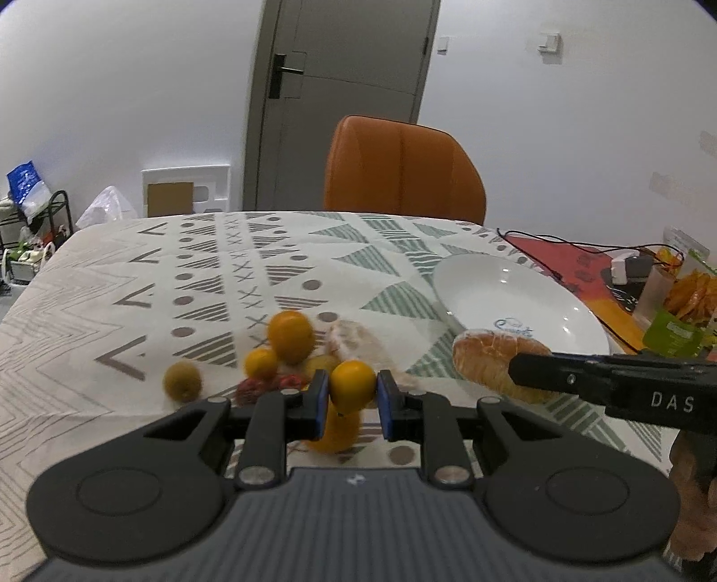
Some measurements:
extra depth of the spot at (424,27) over the spot at (242,256) - 968 millimeters
extra depth of the spot at (145,112) over the spot at (359,150) - 459 millimeters
extra depth of the spot at (169,126) over the spot at (285,280) - 929 millimeters
the spot at (142,381) depth - 196 millimeters
Euclidean the spot at (242,256)–the spot at (142,381) - 193 millimeters
